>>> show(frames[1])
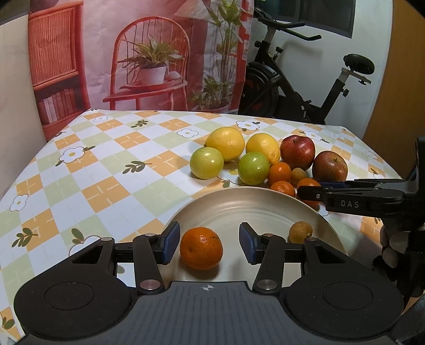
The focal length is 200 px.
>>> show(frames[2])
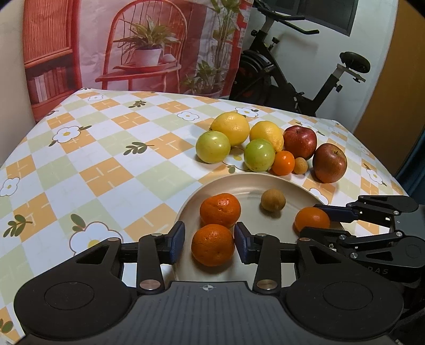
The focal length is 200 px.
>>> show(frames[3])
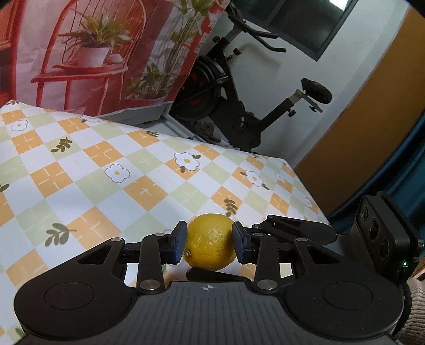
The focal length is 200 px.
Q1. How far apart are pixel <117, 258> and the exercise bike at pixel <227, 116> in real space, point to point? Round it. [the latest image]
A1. roughly 129 cm

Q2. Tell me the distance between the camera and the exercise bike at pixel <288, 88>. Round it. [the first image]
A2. roughly 115 cm

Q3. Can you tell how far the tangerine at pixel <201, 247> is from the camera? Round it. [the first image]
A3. roughly 16 cm

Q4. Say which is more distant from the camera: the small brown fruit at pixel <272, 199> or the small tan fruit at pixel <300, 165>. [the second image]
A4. the small tan fruit

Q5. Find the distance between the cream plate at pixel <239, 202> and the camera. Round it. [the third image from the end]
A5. roughly 24 cm

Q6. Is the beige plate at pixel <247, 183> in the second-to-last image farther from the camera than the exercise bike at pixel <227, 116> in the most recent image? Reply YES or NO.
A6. NO

